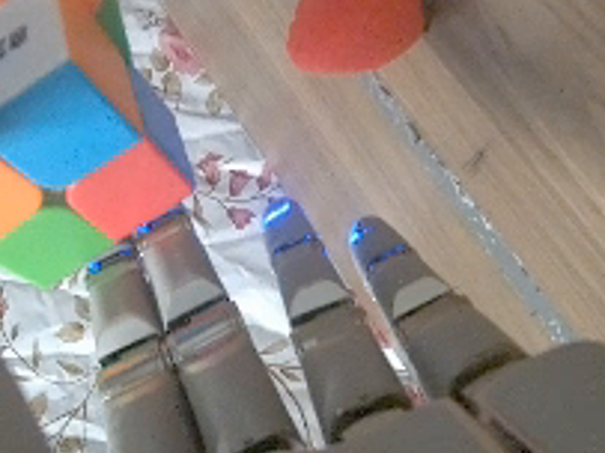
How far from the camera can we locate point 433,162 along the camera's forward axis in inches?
11.59

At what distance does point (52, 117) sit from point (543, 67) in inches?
5.53

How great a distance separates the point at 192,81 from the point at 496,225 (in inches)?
15.79

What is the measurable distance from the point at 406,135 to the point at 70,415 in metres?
0.362

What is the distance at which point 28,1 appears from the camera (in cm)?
13.2

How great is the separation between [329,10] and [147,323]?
123 mm

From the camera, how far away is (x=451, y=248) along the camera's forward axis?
1.067ft

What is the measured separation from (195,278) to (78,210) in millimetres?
28

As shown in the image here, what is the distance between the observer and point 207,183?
0.581 meters

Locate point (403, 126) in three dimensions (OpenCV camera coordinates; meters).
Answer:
(0.042, -0.039, 0.302)

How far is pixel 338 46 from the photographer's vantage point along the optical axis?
22.3cm

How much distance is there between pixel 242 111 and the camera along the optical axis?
0.558 meters

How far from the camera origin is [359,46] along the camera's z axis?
22.3 cm

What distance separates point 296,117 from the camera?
0.435m

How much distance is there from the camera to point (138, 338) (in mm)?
136

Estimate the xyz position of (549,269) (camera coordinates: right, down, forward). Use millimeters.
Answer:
(90, 16, 255)

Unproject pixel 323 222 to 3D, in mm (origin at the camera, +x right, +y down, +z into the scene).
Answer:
(13, -1, 518)
